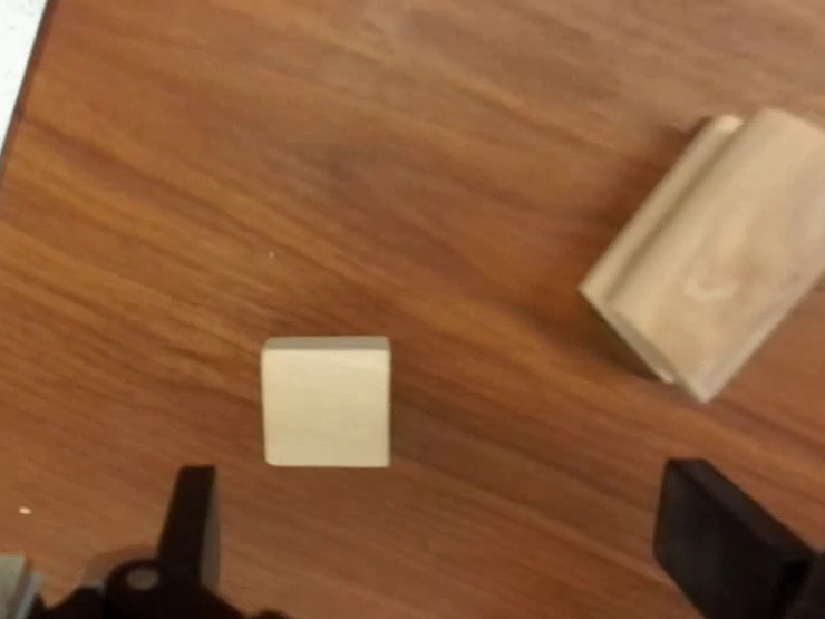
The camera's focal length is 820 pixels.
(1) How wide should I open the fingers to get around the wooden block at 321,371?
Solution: 0.029 meters
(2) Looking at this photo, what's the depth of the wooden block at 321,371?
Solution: 0.180 meters
